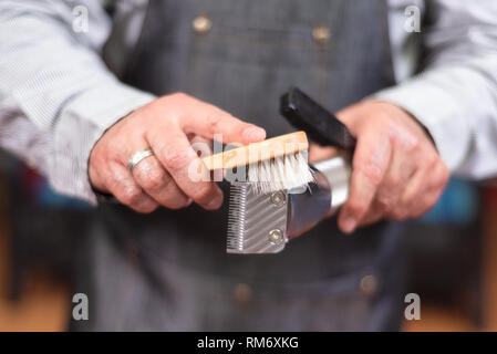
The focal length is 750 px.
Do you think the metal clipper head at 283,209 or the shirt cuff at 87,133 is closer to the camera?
metal clipper head
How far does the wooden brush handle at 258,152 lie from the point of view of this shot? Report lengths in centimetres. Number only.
46
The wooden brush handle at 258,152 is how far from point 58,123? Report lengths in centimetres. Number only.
21
